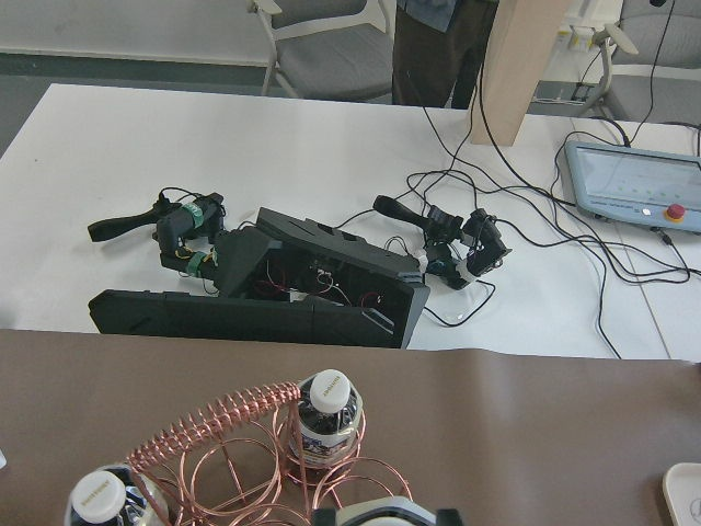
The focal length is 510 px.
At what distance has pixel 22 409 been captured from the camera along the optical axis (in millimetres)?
578

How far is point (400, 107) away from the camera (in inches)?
46.07

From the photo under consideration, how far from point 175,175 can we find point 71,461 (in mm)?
583

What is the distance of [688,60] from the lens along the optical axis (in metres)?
1.963

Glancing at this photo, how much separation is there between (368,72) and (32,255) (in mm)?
1341

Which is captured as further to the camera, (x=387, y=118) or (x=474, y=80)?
(x=474, y=80)

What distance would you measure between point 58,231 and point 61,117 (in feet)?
1.080

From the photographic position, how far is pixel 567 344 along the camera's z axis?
2.667 ft

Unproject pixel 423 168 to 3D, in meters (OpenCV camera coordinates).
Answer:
(0.149, -0.201, 1.048)

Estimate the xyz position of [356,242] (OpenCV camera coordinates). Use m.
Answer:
(0.008, -0.034, 0.748)

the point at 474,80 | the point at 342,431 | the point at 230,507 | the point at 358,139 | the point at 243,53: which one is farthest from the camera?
the point at 243,53

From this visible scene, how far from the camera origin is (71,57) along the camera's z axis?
2.377 m

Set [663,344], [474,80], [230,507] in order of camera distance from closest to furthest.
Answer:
[230,507], [663,344], [474,80]

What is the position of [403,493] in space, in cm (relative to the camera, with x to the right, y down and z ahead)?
(5.7, 24.8, 55.4)

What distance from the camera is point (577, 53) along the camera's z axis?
2.342 m

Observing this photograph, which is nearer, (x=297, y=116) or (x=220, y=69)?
(x=297, y=116)

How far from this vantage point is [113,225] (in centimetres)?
84.1

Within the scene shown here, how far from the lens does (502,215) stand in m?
0.981

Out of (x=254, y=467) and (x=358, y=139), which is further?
(x=358, y=139)

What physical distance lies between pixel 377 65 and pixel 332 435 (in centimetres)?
170.4

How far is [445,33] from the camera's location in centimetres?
125.8

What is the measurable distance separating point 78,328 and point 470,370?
57.6cm

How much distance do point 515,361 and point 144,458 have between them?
518 millimetres
